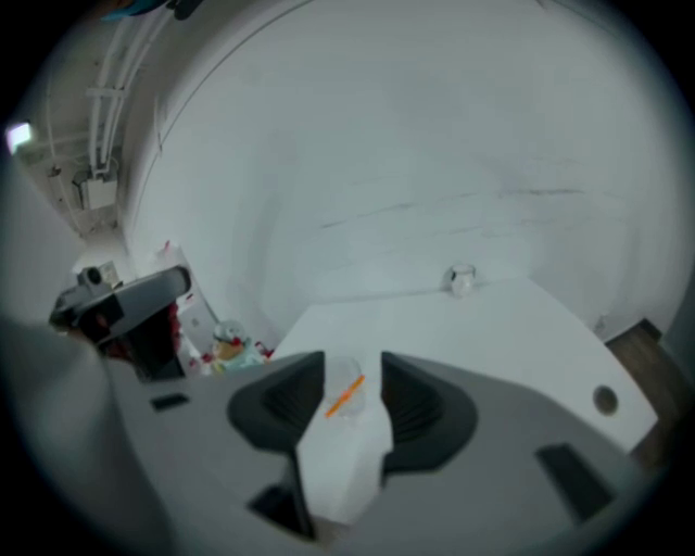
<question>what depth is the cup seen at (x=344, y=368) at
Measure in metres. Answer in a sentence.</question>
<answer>From the viewpoint of this photo, the cup seen at (x=344, y=368) is 0.330 metres away.</answer>
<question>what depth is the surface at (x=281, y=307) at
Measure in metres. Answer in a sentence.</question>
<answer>From the viewpoint of this photo, the surface at (x=281, y=307) is 0.813 metres away.</answer>
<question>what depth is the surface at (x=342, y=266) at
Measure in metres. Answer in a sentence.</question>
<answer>From the viewpoint of this photo, the surface at (x=342, y=266) is 0.621 metres away.</answer>
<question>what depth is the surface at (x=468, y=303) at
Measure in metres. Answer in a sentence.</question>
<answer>From the viewpoint of this photo, the surface at (x=468, y=303) is 0.442 metres away.</answer>
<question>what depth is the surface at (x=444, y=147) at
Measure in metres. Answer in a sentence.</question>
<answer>From the viewpoint of this photo, the surface at (x=444, y=147) is 0.374 metres away.</answer>
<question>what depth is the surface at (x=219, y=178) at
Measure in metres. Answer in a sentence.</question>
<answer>From the viewpoint of this photo, the surface at (x=219, y=178) is 0.608 metres away.</answer>
